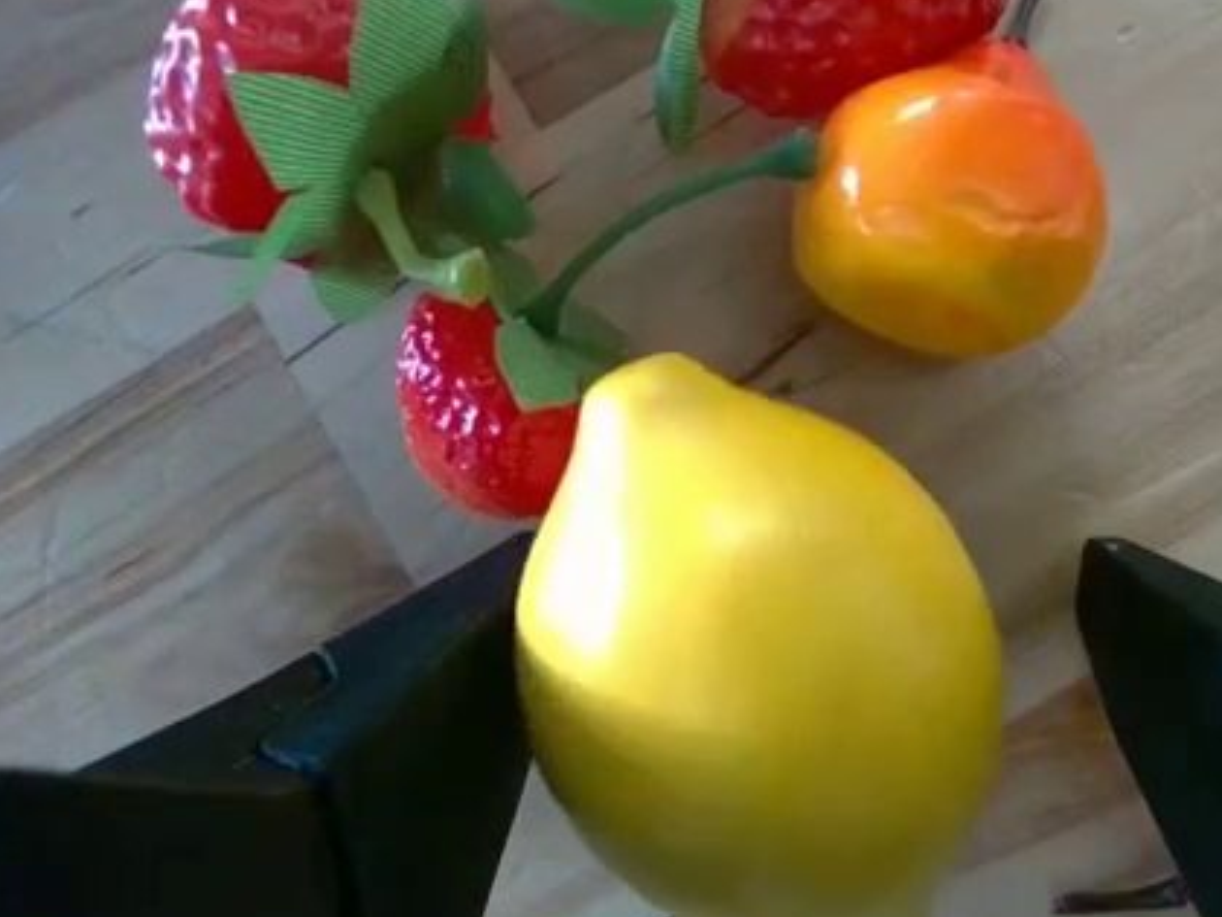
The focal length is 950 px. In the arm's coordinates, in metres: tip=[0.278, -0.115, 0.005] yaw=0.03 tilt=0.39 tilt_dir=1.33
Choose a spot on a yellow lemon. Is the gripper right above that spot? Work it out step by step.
Yellow lemon: at (760, 650)
Where the gripper would land: (814, 582)
Offset right in the image ≈ -0.012 m
Offset up in the image ≈ 0.000 m
Image right, in the arm's axes = (cos(yaw), sin(yaw)) = (cos(0.03), sin(0.03)) = (1.000, 0.030)
Image up, in the arm's axes = (-sin(yaw), cos(yaw)) = (-0.030, 1.000)
Move = offset right * image right + offset up * image up = -0.012 * (1.000, 0.030) + 0.000 * (-0.030, 1.000) = (-0.012, 0.000) m
New position = tip + move = (0.278, -0.115) + (-0.012, 0.000) = (0.266, -0.115) m
Distance to move = sqrt((-0.012)^2 + 0.000^2) = 0.012 m
Lined up (within 0.02 m)? 0.012 < 0.02, so yes
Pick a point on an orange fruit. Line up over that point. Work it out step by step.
Orange fruit: at (947, 202)
Where the gripper would land: (814, 582)
Offset right in the image ≈ 0.006 m
Offset up in the image ≈ 0.038 m
Image right, in the arm's axes = (cos(yaw), sin(yaw)) = (cos(0.03), sin(0.03)) = (1.000, 0.030)
Image up, in the arm's axes = (-sin(yaw), cos(yaw)) = (-0.030, 1.000)
Move = offset right * image right + offset up * image up = 0.006 * (1.000, 0.030) + 0.038 * (-0.030, 1.000) = (0.005, 0.038) m
New position = tip + move = (0.278, -0.115) + (0.005, 0.038) = (0.283, -0.077) m
Distance to move = sqrt(0.005^2 + 0.038^2) = 0.038 m
Lined up before moving (within 0.02 m)? 0.038 >= 0.02, so no
